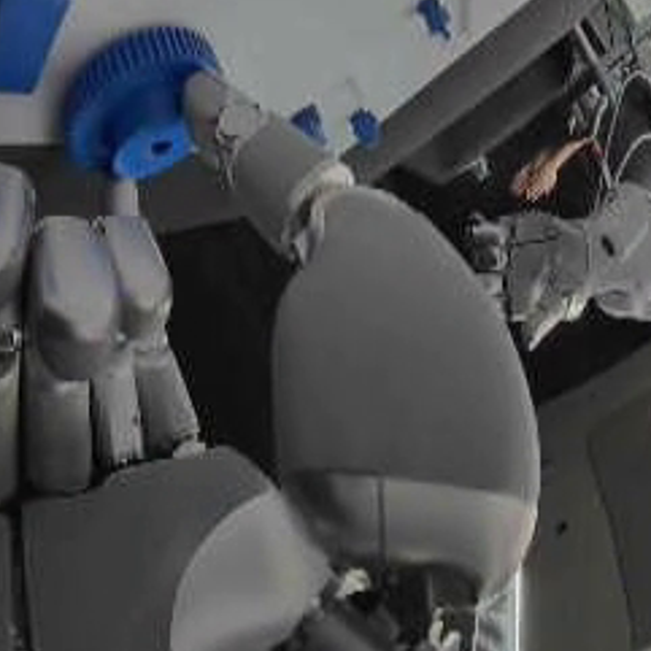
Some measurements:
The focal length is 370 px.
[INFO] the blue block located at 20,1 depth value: 3.2 centimetres
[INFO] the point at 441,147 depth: 145.0 centimetres
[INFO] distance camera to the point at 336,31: 15.3 centimetres
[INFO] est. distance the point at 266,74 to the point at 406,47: 12.0 centimetres
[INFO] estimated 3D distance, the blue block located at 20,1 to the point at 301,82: 16.7 centimetres
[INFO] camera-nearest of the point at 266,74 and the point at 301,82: the point at 266,74
